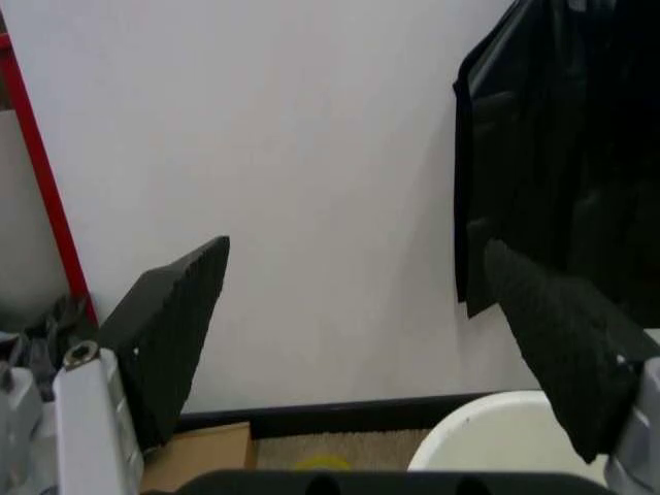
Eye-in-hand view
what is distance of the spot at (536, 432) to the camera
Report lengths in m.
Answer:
Roughly 0.298 m.
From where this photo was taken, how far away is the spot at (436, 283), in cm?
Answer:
The depth is 55.6 cm.
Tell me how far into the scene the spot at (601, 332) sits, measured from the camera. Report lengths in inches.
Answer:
2.9 in.
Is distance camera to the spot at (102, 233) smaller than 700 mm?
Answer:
yes
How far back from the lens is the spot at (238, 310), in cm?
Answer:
Depth: 58.1 cm.
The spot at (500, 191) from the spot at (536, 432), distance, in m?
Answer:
The distance is about 0.254 m.
